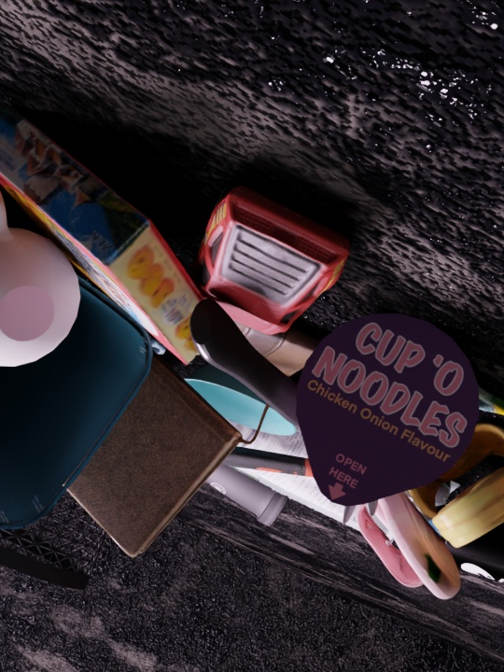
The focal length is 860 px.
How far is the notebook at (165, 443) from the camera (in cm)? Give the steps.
Edges: (197, 394), (91, 518)
Physical size ~ 14.8 cm
Size in pixels = sqrt((197 - 91)**2 + (518 - 394)**2) = 163 px
Depth = focal length * physical size / size in pixels = 860 * 14.8 / 163 = 78.1 cm
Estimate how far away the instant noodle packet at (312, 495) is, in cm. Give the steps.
Edges: (229, 420), (433, 543)
Physical size ~ 26.8 cm
Size in pixels = sqrt((433 - 229)**2 + (543 - 420)**2) = 238 px
Depth = focal length * physical size / size in pixels = 860 * 26.8 / 238 = 96.8 cm
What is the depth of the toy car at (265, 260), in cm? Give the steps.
Edges: (208, 220), (334, 284)
Physical size ~ 9.1 cm
Size in pixels = sqrt((334 - 208)**2 + (284 - 220)**2) = 141 px
Depth = focal length * physical size / size in pixels = 860 * 9.1 / 141 = 55.5 cm
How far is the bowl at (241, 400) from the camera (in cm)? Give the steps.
Edges: (201, 367), (289, 435)
Physical size ~ 10.8 cm
Size in pixels = sqrt((289 - 201)**2 + (435 - 367)**2) = 111 px
Depth = focal length * physical size / size in pixels = 860 * 10.8 / 111 = 83.7 cm
